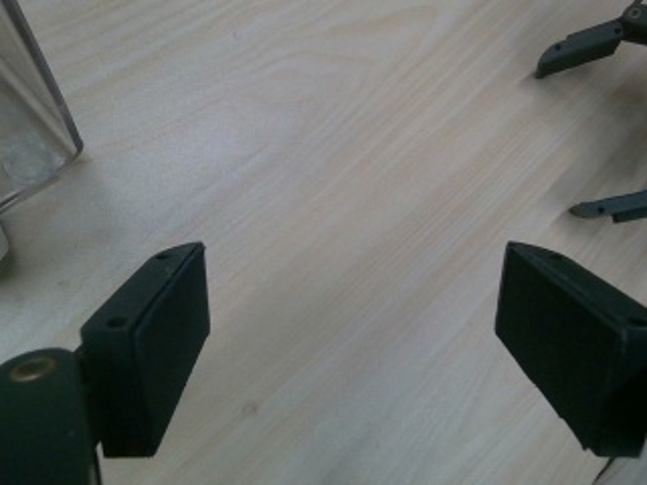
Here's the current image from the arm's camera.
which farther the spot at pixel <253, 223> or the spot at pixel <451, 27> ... the spot at pixel <451, 27>
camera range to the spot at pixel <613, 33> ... 23 centimeters
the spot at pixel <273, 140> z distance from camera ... 19 centimeters
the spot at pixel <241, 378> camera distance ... 17 centimeters
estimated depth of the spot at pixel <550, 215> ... 24 centimeters
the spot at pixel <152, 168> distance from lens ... 17 centimeters
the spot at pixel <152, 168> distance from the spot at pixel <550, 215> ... 21 centimeters
